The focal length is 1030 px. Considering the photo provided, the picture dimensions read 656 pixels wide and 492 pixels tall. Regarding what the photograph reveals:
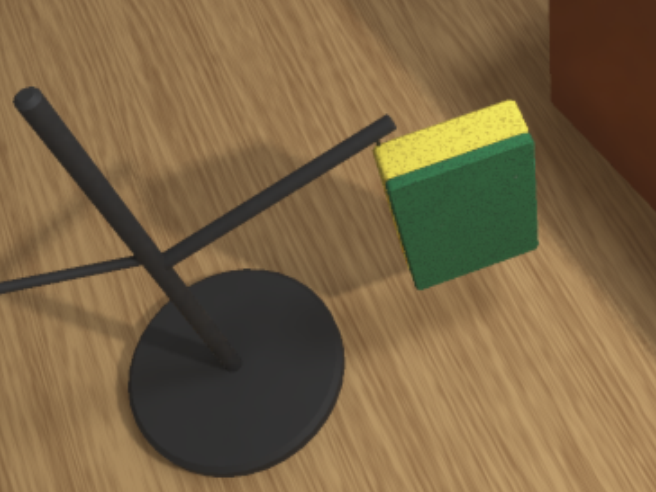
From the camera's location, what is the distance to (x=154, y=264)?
0.463m

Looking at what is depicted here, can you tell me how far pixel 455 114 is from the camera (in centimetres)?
64.4

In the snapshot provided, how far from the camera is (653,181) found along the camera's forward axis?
1.846ft

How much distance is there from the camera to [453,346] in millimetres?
572
